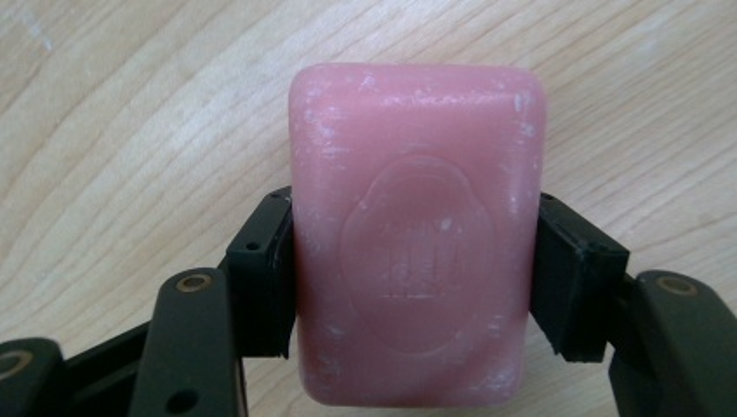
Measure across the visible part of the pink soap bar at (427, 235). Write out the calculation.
Real size: about 4.8 cm
Endpoints: (296, 235), (534, 235)
Size in pixels = 534 - 296 = 238 px
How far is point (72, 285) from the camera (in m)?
0.121
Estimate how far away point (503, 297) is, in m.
0.076
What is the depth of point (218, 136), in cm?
10.9
